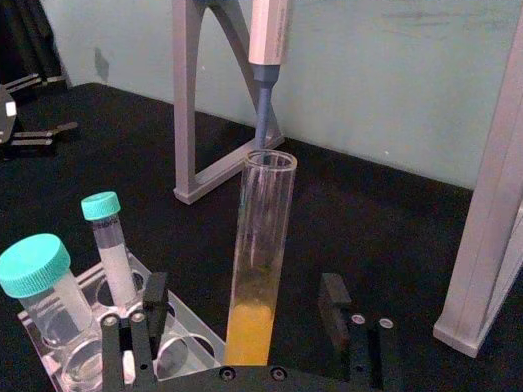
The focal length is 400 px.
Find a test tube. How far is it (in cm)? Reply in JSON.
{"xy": [101, 208], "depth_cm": 23.1}
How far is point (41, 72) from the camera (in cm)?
96.4
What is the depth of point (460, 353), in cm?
24.5
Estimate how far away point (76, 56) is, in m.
0.906
